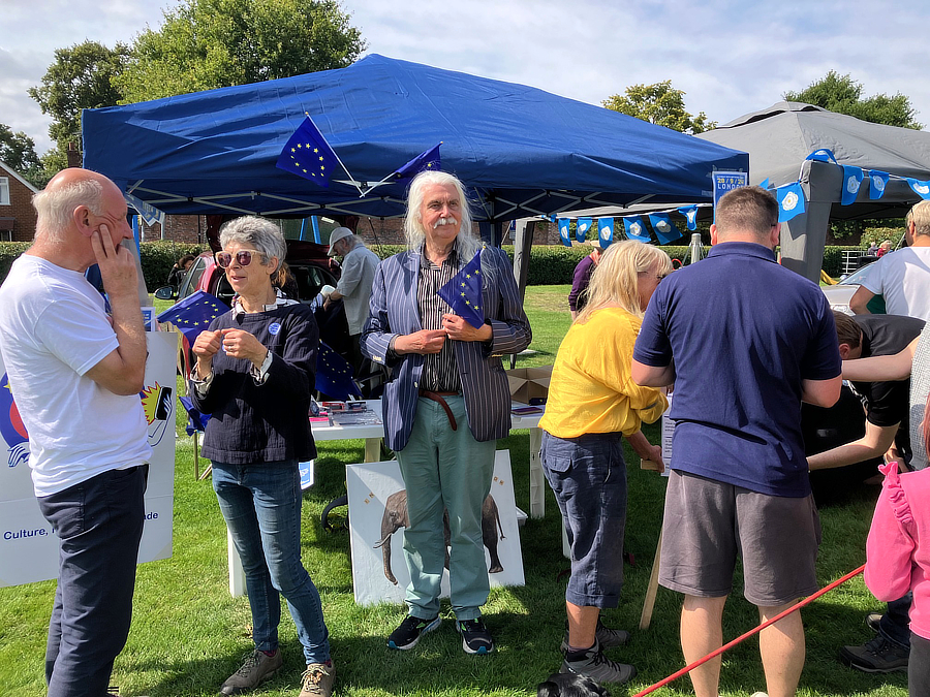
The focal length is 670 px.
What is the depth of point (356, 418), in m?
3.559
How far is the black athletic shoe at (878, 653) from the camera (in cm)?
258.8
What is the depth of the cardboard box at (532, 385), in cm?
413.7
